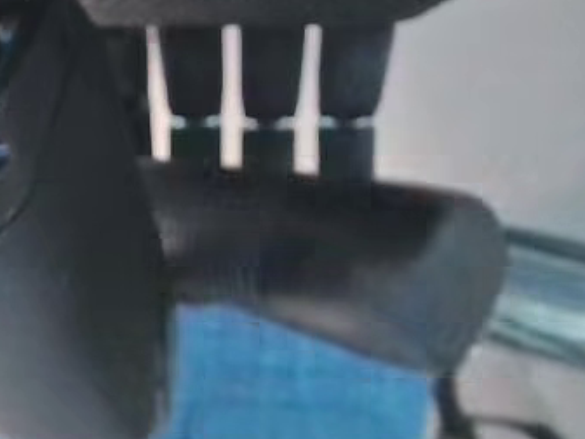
What's the depth of pixel (317, 317) in this frame? Measure in mm. No need to be exact.
98 millimetres.

What's the depth of pixel (352, 65) in this frame? Measure in mm. No need to be exact.
128 millimetres.

I wonder if pixel (470, 283) is further away from the camera than pixel (131, 316). Write 1 for yes and 0 for no.
1

Which has the lower depth value, pixel (148, 382) or pixel (383, 67)?
Pixel (148, 382).

What's the camera depth reading for pixel (145, 385)? Measure in mm. No need to be exact.
90 millimetres.

how far away is pixel (383, 67) from pixel (317, 317)
Measure in mm. No need to be exact.
69 millimetres.

How far is pixel (145, 385) from pixel (131, 316)? Measure in mm. No need to be exact.
16 millimetres.

